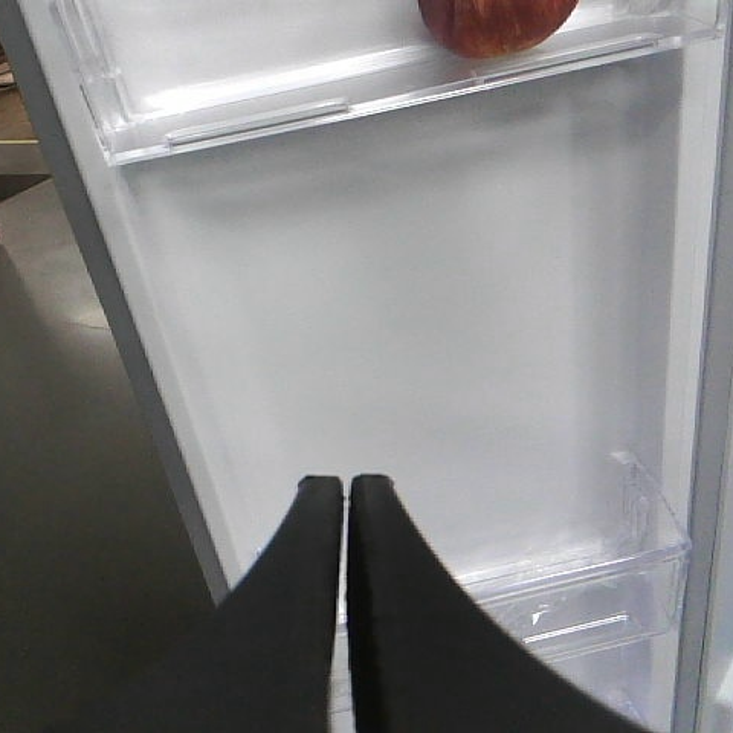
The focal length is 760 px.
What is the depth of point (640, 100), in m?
0.379
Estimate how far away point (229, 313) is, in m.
0.403
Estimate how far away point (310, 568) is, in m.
0.088
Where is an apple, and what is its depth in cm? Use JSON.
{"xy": [495, 23], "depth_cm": 31.0}
